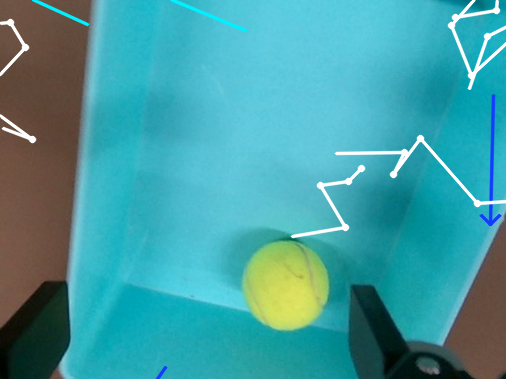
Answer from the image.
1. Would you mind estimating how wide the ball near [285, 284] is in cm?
6.4
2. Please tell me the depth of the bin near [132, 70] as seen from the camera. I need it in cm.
31.3
